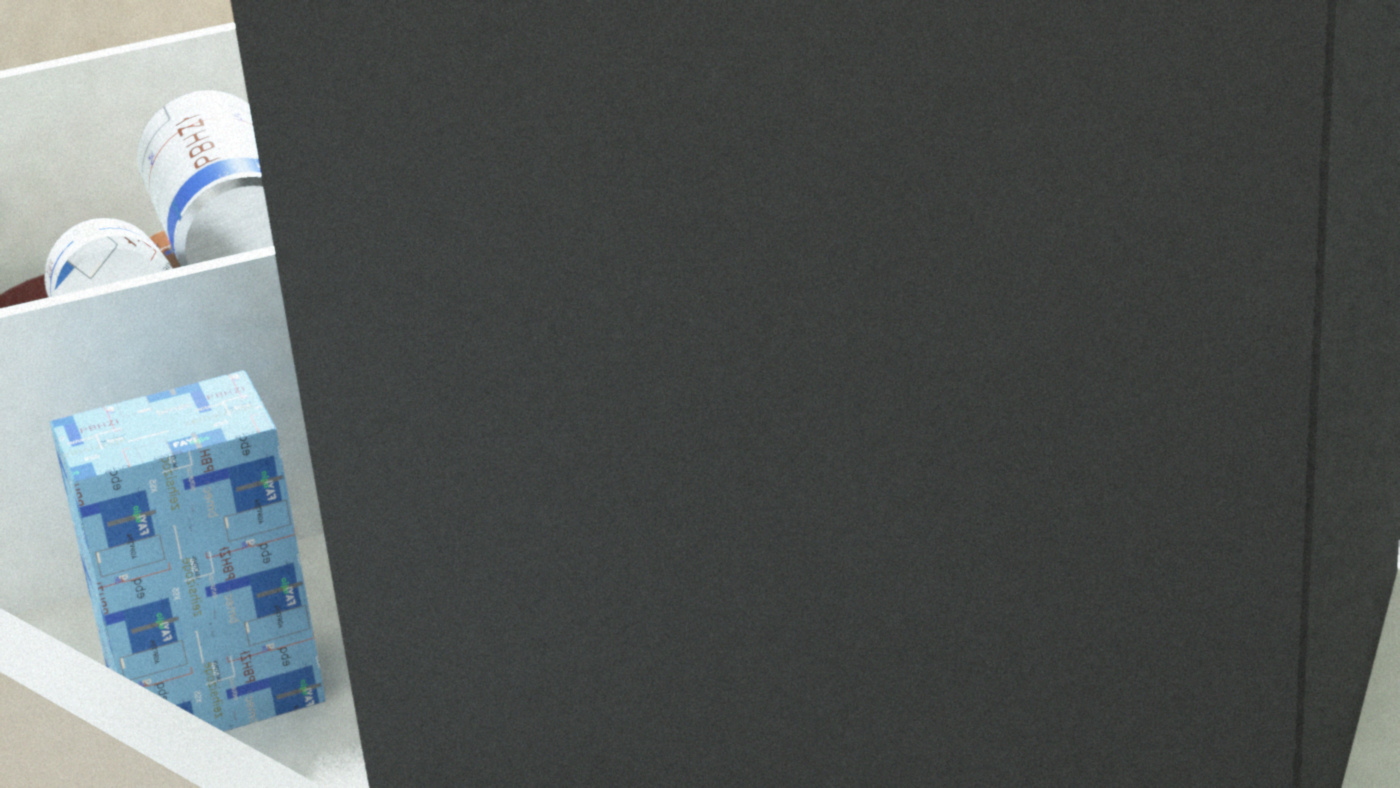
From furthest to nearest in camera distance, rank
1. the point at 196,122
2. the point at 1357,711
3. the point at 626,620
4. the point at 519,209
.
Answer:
the point at 196,122 > the point at 1357,711 > the point at 626,620 > the point at 519,209

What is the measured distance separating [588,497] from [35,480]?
15.75 inches

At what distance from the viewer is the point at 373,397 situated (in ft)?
3.785

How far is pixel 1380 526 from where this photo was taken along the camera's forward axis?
1.278 m

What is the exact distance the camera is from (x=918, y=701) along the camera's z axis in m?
1.137

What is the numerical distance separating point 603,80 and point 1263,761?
369 millimetres

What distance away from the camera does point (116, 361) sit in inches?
55.11

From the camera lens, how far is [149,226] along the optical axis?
169.2cm

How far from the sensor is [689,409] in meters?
1.100

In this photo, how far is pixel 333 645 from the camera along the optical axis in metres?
1.402

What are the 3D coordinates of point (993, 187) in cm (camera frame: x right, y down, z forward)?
(10.5, -7.4, 100.1)

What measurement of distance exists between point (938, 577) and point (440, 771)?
278 millimetres

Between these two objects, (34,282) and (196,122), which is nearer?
(196,122)

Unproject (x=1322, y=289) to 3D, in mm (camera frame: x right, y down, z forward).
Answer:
(219, -37, 980)

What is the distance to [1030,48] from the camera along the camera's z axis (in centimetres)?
96.7

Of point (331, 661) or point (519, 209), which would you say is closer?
point (519, 209)

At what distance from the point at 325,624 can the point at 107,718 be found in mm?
618

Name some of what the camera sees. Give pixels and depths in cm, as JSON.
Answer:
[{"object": "box", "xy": [193, 550], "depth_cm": 129.4}]
